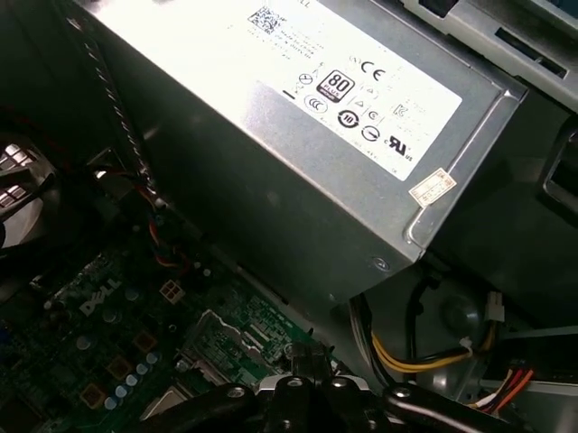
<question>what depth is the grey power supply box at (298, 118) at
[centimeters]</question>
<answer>10.9 cm</answer>
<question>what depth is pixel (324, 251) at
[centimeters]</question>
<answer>13.1 cm</answer>
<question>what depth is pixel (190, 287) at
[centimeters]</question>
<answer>22.4 cm</answer>
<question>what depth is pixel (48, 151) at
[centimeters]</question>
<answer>12.8 cm</answer>
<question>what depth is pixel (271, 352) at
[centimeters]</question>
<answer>21.7 cm</answer>
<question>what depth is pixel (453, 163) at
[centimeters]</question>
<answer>11.0 cm</answer>
